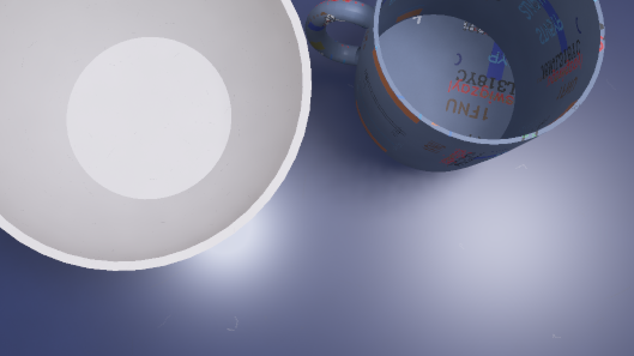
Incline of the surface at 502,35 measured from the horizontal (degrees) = 87 degrees
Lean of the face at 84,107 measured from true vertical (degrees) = 90 degrees
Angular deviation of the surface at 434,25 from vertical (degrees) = 90 degrees
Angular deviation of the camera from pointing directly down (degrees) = 7 degrees
